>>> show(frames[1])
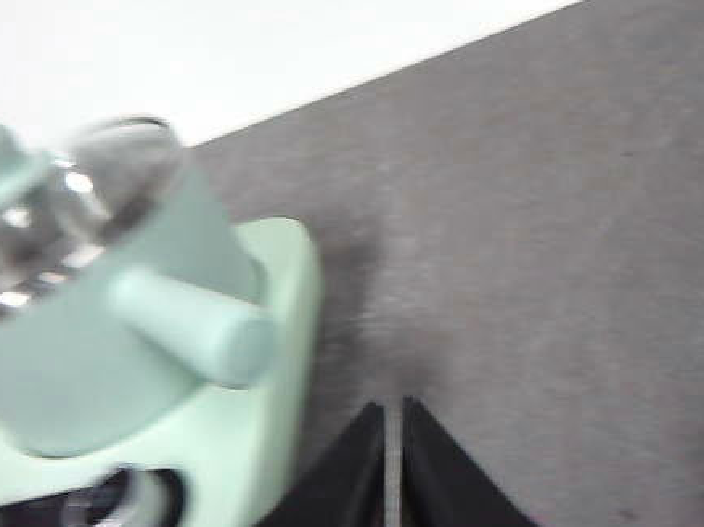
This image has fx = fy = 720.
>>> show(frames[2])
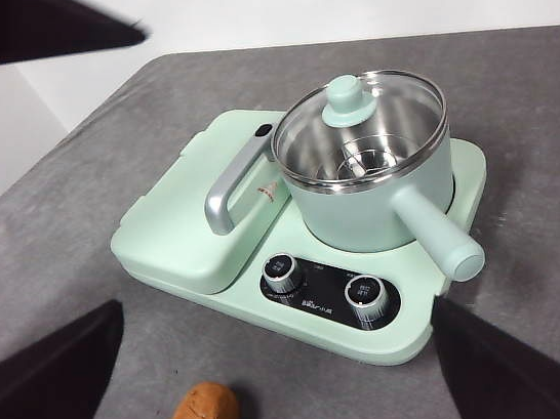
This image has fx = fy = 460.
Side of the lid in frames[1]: left.
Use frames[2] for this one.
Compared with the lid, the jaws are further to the left in the image.
